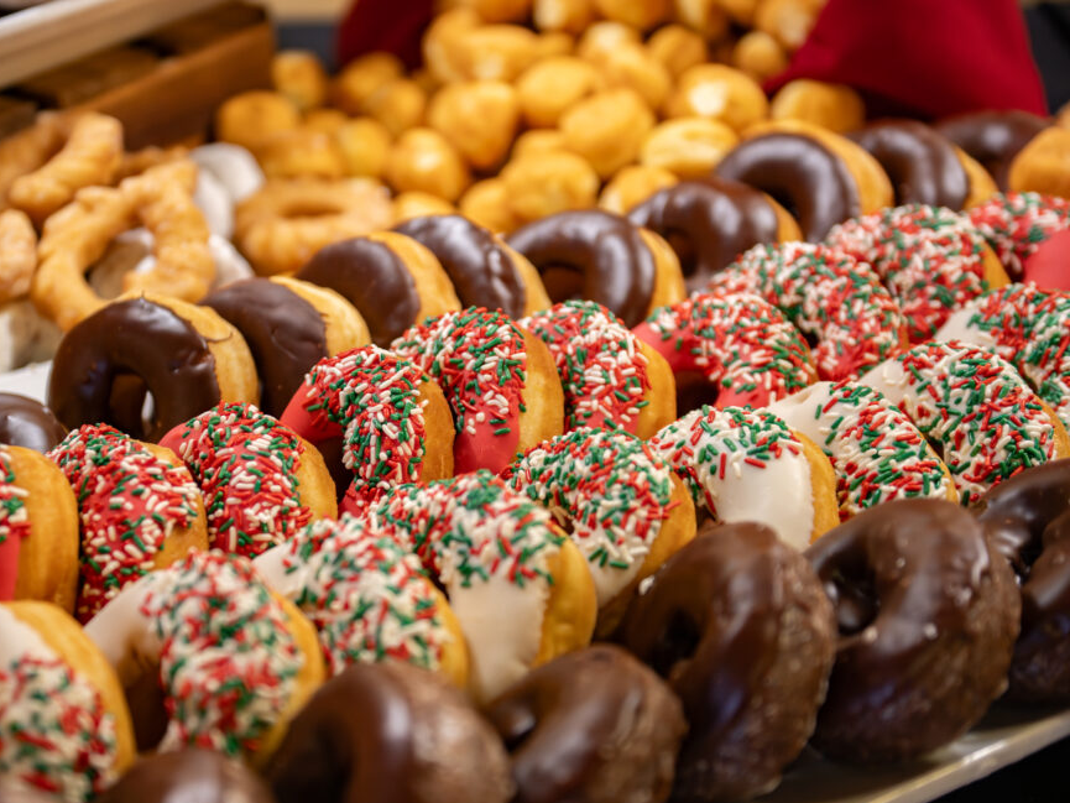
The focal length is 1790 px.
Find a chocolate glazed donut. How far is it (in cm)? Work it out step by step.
Pixel: (737, 657)
Edge pixels: (732, 523), (740, 799)
Span in pixels = √((740 − 732)² + (799 − 523)²) = 276 px
Real span ≈ 9.0 cm
Depth = focal length × real span ÷ span in pixels = 1790 × 9.0 ÷ 276 = 58.4 cm
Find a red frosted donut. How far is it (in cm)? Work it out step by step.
Pixel: (730, 350)
Edge pixels: (636, 327), (814, 371)
Span in pixels = √((814 − 636)² + (371 − 327)²) = 183 px
Real span ≈ 7.9 cm
Depth = focal length × real span ÷ span in pixels = 1790 × 7.9 ÷ 183 = 77.3 cm
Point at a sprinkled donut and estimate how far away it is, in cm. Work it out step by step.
Pixel: (609, 507)
Edge pixels: (558, 438), (654, 571)
Span in pixels = √((654 − 558)² + (571 − 438)²) = 164 px
Real span ≈ 5.8 cm
Depth = focal length × real span ÷ span in pixels = 1790 × 5.8 ÷ 164 = 63.3 cm
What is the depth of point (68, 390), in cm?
78.6
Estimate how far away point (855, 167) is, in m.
0.925
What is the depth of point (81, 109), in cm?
101.5
